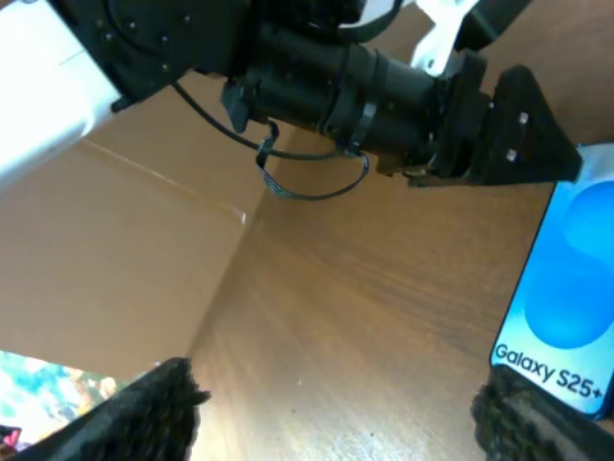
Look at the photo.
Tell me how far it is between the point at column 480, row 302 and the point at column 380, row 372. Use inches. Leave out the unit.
4.4
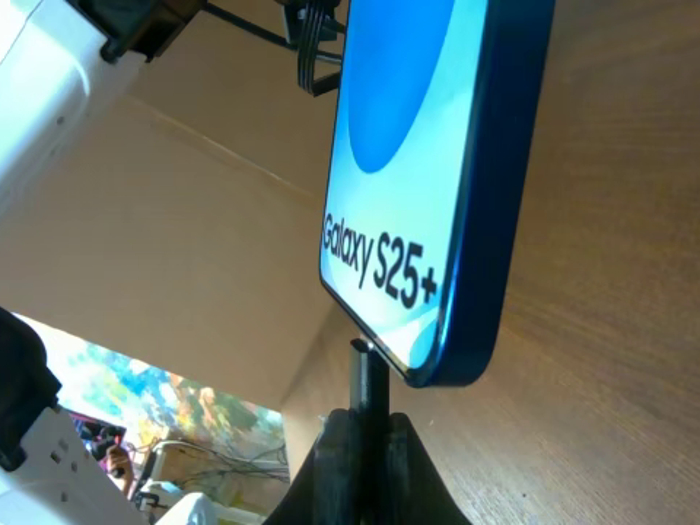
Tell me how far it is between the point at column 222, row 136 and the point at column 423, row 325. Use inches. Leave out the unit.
30.1
